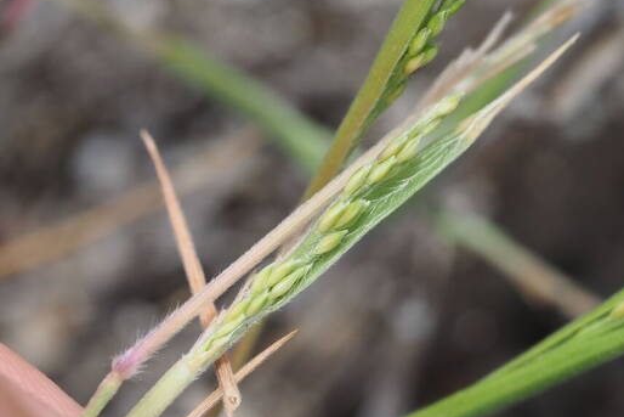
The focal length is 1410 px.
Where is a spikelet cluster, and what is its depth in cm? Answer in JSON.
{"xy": [323, 232], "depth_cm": 10.8}
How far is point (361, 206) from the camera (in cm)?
10.7
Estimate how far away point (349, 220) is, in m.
0.107
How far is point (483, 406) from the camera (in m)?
0.122
